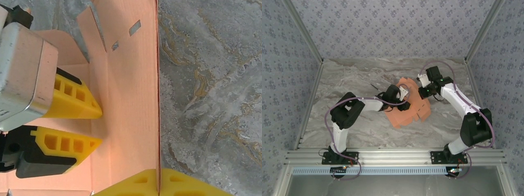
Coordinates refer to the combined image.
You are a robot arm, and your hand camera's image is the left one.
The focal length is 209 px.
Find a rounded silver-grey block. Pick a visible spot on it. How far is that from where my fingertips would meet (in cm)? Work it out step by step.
Where the fingertips would meet: at (159, 179), depth ≈ 9.3 cm
Rounded silver-grey block: at (14, 74), depth ≈ 8.6 cm
Forward = object depth - fingertip depth = 8.6 - 9.3 = -0.7 cm
Right of the fingertips ≈ -6.0 cm
Down from the fingertips ≈ -4.6 cm
Distance = sqrt(forward^2 + right^2 + down^2) = sqrt((-0.7)^2 + (-6.0)^2 + (-4.6)^2) = 7.6 cm
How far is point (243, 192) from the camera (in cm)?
21.0
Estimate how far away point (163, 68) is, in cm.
22.3
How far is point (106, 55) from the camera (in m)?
0.213
